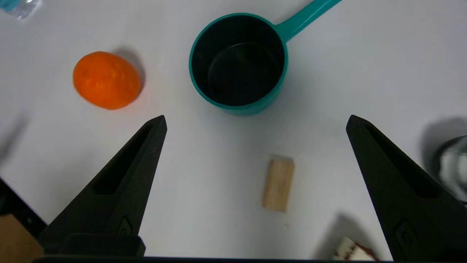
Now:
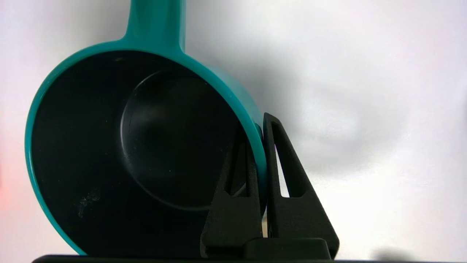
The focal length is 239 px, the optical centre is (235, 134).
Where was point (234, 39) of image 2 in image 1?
[291, 64]
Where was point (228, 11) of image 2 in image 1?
[292, 49]
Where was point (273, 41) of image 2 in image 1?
[312, 72]
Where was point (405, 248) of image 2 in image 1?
[357, 224]
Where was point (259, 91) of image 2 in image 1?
[295, 97]
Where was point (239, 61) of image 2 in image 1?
[289, 77]
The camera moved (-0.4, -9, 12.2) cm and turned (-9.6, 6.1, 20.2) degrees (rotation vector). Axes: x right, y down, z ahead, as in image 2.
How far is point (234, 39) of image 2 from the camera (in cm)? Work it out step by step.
In image 1: (291, 64)
Lens distortion: small
Corrected for the turn = (291, 64) rotated by (9.6, -6.1, -20.2) degrees = (232, 8)
Parallax in y = 8 - 39 = -31 px
Pixels from centre = 8 - 134 = -126 px
Depth = (focal length * move down - pixels from centre * move ahead) / parallax = (239 * (-9) - (-126) * 12.2) / (-31) = (-2151 - (-1537.2)) / (-31) = -613.8 / (-31) = 19.8 cm
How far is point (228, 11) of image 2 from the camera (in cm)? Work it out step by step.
In image 1: (292, 49)
Lens distortion: small
Corrected for the turn = (292, 49) rotated by (9.6, -6.1, -20.2) degrees = (228, -9)
Parallax in y = -9 - 11 = -20 px
Pixels from centre = -9 - 134 = -143 px
Depth = (focal length * move down - pixels from centre * move ahead) / parallax = (239 * (-9) - (-143) * 12.2) / (-20) = (-2151 - (-1744.6)) / (-20) = -406.4 / (-20) = 20.3 cm
